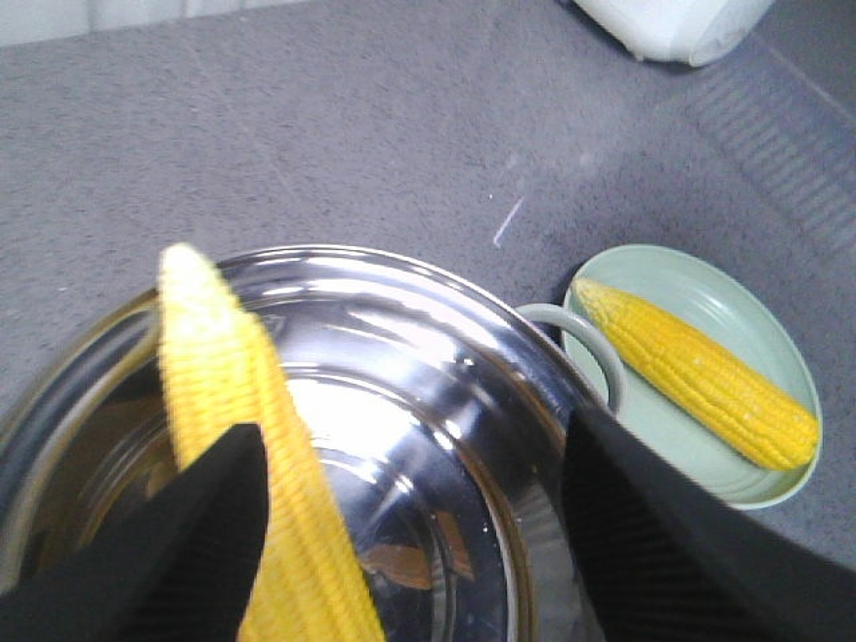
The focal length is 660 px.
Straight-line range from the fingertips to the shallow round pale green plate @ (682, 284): 44.5 cm.
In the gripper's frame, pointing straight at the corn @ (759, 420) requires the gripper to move down.
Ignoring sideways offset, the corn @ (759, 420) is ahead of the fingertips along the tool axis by 26.7 cm.
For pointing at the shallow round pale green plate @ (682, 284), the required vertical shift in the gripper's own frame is down.
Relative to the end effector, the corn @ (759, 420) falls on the right.
